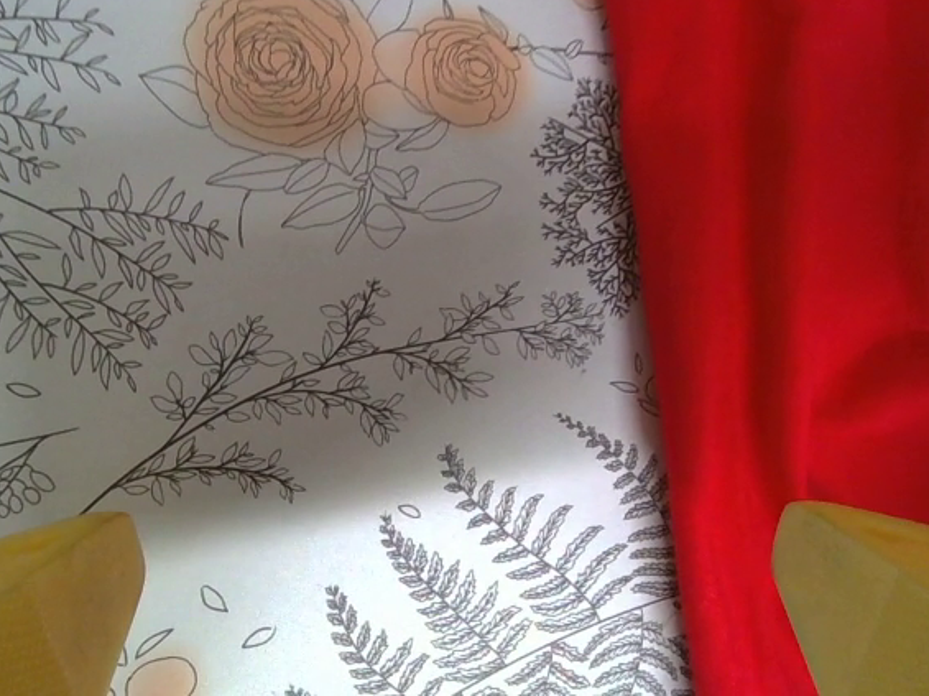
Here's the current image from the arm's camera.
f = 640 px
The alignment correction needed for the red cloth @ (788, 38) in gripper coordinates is 8.6 cm to the right and 6.2 cm up.
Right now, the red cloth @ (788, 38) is 15.0 cm from the gripper tips.
